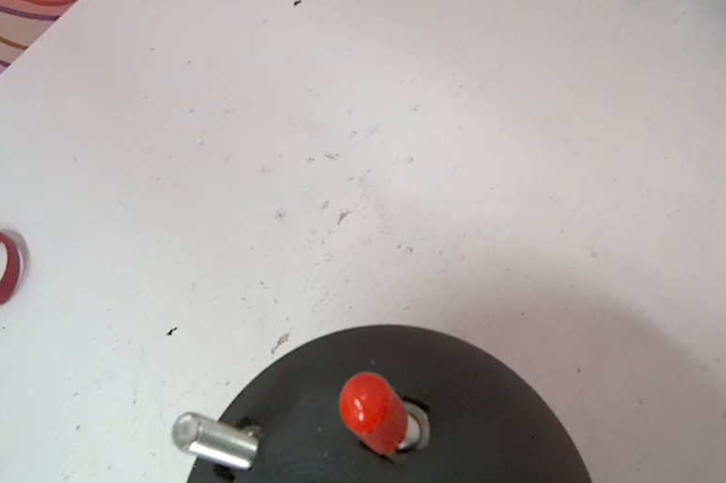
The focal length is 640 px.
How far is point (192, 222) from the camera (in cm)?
34.9
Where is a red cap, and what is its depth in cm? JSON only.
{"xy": [372, 408], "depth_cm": 13.0}
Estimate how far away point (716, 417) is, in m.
0.226
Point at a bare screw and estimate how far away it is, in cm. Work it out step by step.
Pixel: (213, 439)
Endpoints: (173, 426), (255, 456)
Apparent span = √((255 − 173)² + (456 − 426)²) = 87 px
Physical span ≈ 2.0 cm
Distance from the camera = focal length × physical span / apparent span = 640 × 2.0 / 87 = 14.7 cm
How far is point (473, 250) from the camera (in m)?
0.286
